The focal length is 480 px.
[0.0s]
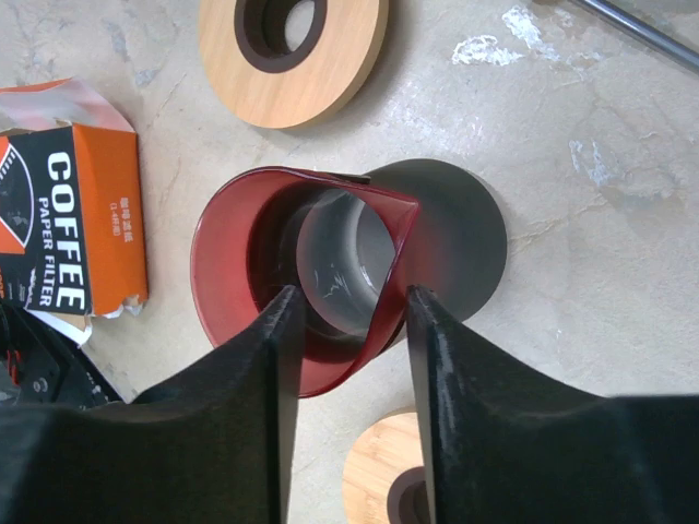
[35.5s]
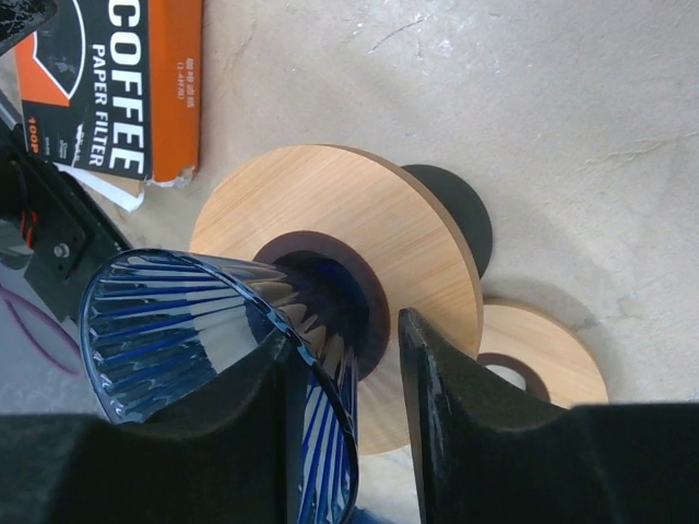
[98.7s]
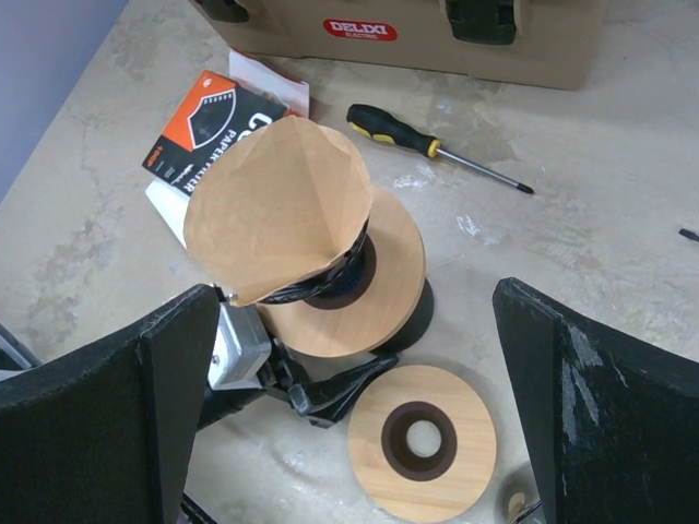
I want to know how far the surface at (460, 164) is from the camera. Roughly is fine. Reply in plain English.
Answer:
The estimated depth of the surface at (460, 164) from the camera is 45 centimetres.
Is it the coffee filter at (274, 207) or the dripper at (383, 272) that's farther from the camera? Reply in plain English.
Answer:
Given the coffee filter at (274, 207) and the dripper at (383, 272), the farther one from the lens is the dripper.
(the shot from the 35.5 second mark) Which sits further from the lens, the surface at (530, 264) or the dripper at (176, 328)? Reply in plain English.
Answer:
Out of the dripper at (176, 328) and the surface at (530, 264), the one further from the camera is the surface at (530, 264).
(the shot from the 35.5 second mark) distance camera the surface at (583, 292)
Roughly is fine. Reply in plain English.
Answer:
Measured from the camera, the surface at (583, 292) is 27 centimetres away.
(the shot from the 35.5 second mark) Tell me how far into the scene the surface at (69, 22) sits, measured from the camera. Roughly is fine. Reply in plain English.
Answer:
From where the picture was taken, the surface at (69, 22) is about 31 centimetres away.
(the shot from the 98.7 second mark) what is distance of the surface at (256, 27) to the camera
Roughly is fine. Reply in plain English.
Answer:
The surface at (256, 27) is at a depth of 51 centimetres.
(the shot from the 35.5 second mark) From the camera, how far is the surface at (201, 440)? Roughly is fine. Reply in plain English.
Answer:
The camera is separated from the surface at (201, 440) by 5 centimetres.
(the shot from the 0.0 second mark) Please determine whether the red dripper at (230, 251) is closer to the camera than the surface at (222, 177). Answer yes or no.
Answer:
Yes.
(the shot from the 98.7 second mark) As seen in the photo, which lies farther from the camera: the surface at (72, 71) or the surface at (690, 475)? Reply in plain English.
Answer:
Looking at the surface at (72, 71) and the surface at (690, 475), the one further back is the surface at (72, 71).
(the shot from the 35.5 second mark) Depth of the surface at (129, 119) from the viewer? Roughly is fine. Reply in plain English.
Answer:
Along the camera's viewing axis, the surface at (129, 119) is 31 centimetres out.
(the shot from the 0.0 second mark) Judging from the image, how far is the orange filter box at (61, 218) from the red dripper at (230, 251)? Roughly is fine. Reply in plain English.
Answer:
The estimated distance from the red dripper at (230, 251) to the orange filter box at (61, 218) is 23 centimetres.
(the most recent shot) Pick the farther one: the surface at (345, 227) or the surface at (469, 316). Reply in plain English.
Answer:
Of the surface at (345, 227) and the surface at (469, 316), the camera is farther from the surface at (469, 316).
